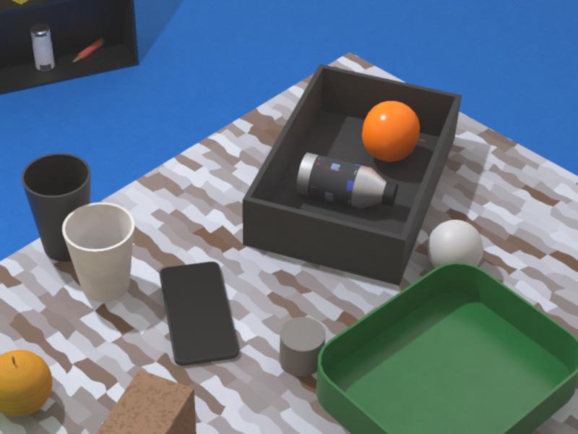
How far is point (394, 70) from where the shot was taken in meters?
3.27

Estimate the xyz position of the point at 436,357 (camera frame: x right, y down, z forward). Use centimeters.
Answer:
(16.5, 15.7, 123.9)

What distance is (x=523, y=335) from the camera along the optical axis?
126.7 cm

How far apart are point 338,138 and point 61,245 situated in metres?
0.42

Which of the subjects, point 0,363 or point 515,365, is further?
point 515,365

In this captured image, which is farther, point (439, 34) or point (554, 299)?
point (439, 34)

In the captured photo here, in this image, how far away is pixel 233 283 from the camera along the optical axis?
132.0 cm

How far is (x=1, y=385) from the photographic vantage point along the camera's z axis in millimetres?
1127

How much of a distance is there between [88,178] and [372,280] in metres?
0.36

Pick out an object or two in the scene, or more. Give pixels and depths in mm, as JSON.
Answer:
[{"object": "ball", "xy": [454, 244], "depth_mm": 1294}]

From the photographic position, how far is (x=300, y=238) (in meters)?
1.33

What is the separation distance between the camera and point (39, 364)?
1149mm

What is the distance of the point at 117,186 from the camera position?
2860 millimetres

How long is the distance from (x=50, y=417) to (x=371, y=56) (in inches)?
91.17

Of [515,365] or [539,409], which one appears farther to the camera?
[515,365]

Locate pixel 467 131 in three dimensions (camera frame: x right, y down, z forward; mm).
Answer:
(249, -120, 1548)

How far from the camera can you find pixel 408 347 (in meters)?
1.25

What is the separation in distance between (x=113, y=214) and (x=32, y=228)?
4.977 ft
